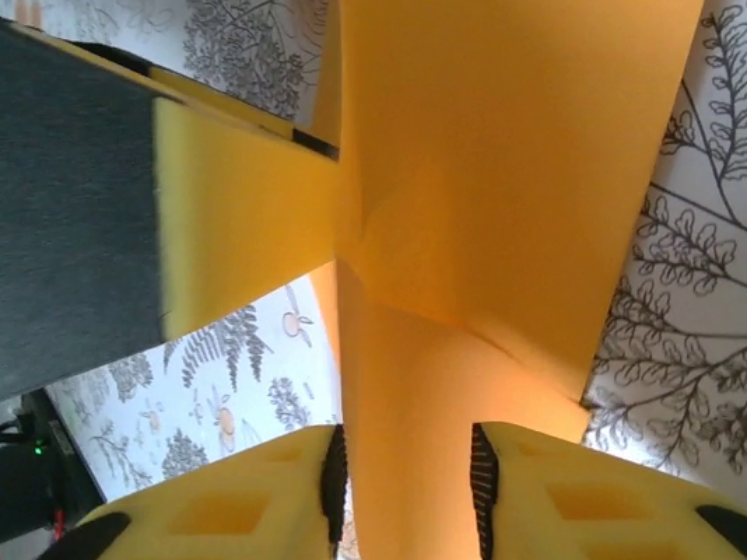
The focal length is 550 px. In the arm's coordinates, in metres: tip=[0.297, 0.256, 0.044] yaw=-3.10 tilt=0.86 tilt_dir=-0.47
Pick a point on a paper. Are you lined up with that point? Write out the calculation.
Paper: pixel (511, 115)
Spot straight below the gripper: (512, 400)
Offset right in the picture ≈ 0.001 m
Offset up in the picture ≈ 0.059 m
Picture right, in the arm's axes = (cos(yaw), sin(yaw)) = (cos(-3.10), sin(-3.10)) = (-0.999, -0.042)
Picture up, in the arm's axes = (-sin(yaw), cos(yaw)) = (0.042, -0.999)
Move = offset right × picture right + offset up × picture up = 0.001 × (-0.999, -0.042) + 0.059 × (0.042, -0.999) = (0.001, -0.059) m
Target = tip + move = (0.297, 0.256) + (0.001, -0.059) = (0.298, 0.197) m
Length of the move = √(0.001² + (-0.059)²) = 0.059 m
Lined up (within 0.02 m)? 0.059 ≥ 0.02, so no
